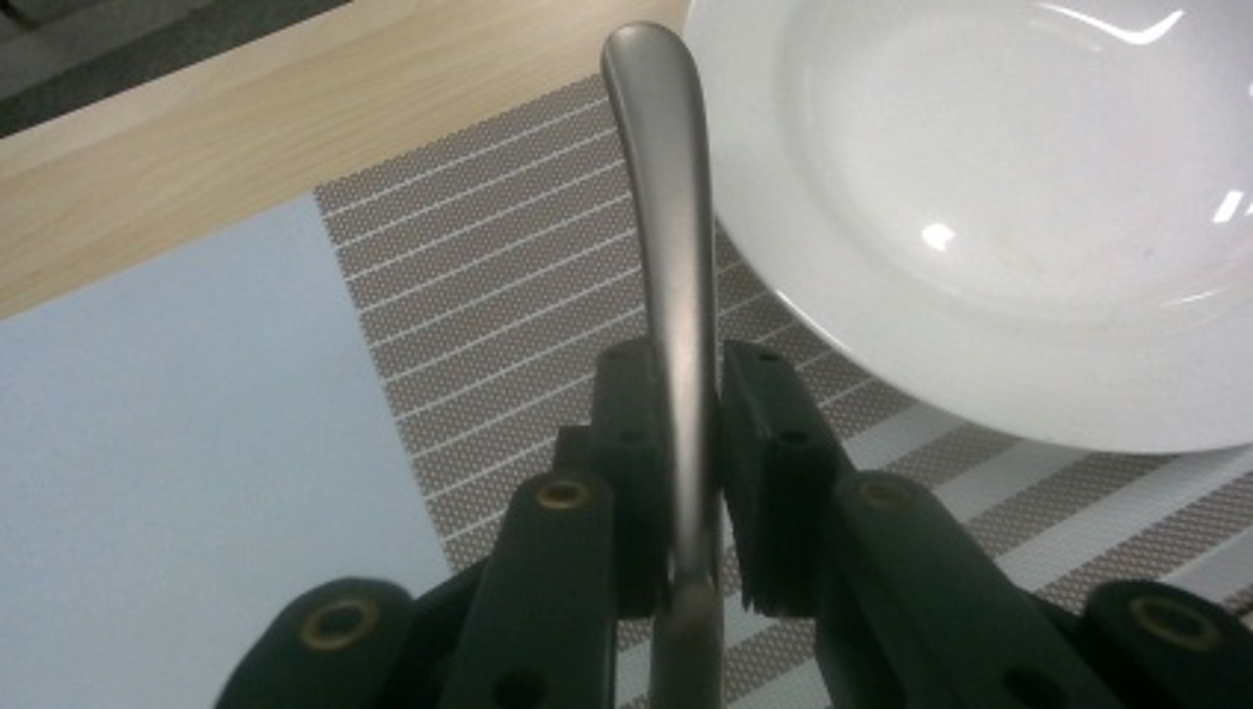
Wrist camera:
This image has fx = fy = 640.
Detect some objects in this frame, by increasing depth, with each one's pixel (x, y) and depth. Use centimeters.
- white plate: [1026, 220]; 19.5 cm
- striped placemat: [489, 267]; 20.4 cm

